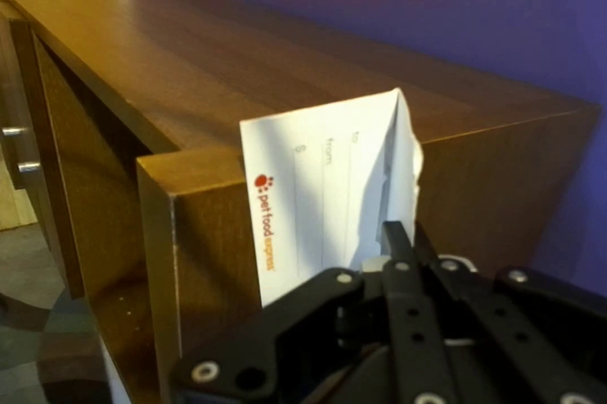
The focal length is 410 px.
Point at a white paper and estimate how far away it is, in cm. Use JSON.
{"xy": [334, 153], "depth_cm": 15.9}
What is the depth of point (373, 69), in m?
0.382
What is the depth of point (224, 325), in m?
0.179
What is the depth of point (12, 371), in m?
1.392
